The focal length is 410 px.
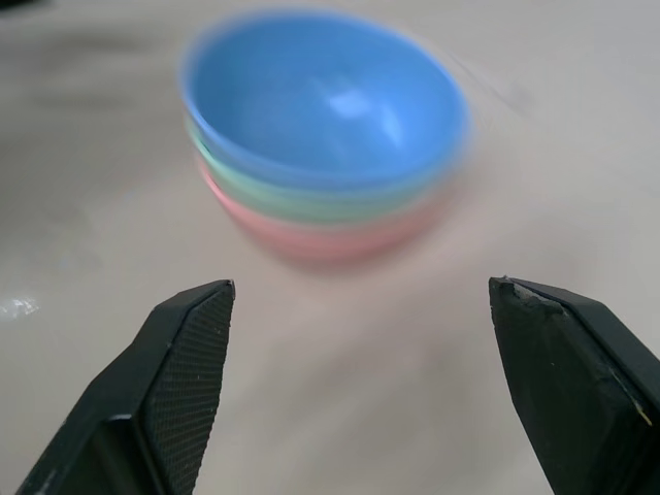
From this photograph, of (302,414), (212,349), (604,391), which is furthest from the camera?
(302,414)

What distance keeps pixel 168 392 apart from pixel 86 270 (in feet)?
0.647

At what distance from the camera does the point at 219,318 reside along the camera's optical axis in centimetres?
9.1

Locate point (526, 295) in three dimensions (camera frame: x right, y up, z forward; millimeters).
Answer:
(41, -10, 83)

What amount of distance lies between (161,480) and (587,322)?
74mm

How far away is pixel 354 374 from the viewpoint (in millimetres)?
193

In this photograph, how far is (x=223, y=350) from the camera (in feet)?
0.308

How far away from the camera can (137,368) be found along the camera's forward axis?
0.062 metres

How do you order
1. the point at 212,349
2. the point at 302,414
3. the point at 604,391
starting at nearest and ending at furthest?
the point at 604,391
the point at 212,349
the point at 302,414

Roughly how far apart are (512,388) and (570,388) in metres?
0.023

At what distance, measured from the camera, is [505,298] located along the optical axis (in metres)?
0.091

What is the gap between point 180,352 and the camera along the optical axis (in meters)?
0.068

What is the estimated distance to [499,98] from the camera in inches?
13.19

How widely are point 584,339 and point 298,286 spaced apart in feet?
0.522

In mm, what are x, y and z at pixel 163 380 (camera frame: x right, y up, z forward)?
(-25, -20, 62)

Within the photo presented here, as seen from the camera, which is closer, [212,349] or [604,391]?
[604,391]

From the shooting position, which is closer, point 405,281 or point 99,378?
point 99,378

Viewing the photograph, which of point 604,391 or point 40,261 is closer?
point 604,391

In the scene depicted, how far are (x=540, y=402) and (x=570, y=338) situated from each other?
1.6 cm

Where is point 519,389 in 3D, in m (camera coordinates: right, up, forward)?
(0.041, -0.030, 0.084)

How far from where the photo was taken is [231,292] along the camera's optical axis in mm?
101

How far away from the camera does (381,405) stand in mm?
182
